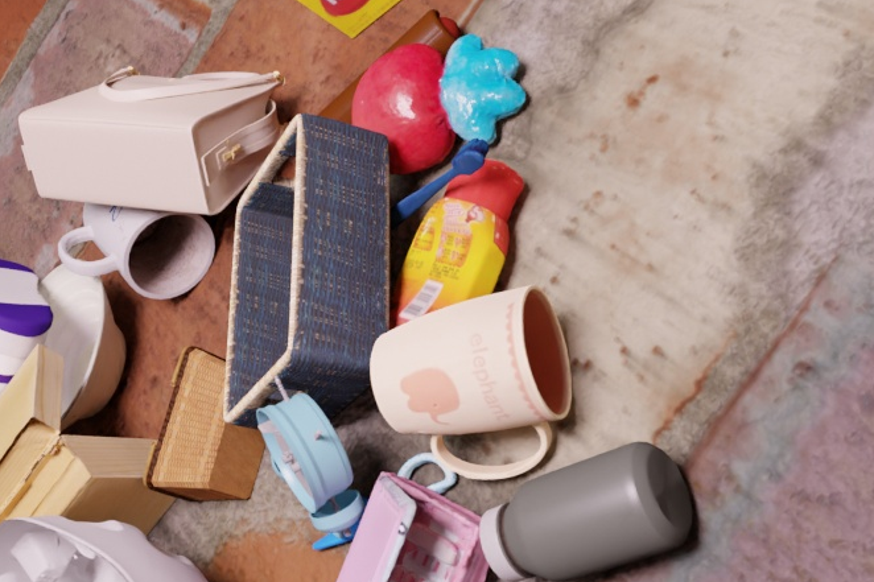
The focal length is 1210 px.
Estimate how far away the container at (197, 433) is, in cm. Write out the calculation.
Opposite edges: (221, 358), (181, 498)
True span ≈ 11.0 cm
Span in pixels = √((221 - 181)² + (498 - 358)²) = 146 px
Depth = focal length · true span / span in pixels = 1210 · 11.0 / 146 = 91.2 cm
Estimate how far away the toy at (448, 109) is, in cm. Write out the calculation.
Opposite edges: (352, 101), (526, 101)
True span ≈ 12.5 cm
Span in pixels = 526 - 352 = 174 px
Depth = focal length · true span / span in pixels = 1210 · 12.5 / 174 = 86.9 cm
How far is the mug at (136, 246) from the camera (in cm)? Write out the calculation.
Opposite edges: (56, 245), (212, 262)
True span ≈ 13.5 cm
Span in pixels = √((212 - 56)² + (262 - 245)²) = 157 px
Depth = focal length · true span / span in pixels = 1210 · 13.5 / 157 = 104.0 cm
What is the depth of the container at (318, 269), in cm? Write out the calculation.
Opposite edges: (346, 122), (326, 412)
True span ≈ 20.4 cm
Span in pixels = √((346 - 326)² + (412 - 122)²) = 291 px
Depth = focal length · true span / span in pixels = 1210 · 20.4 / 291 = 84.8 cm
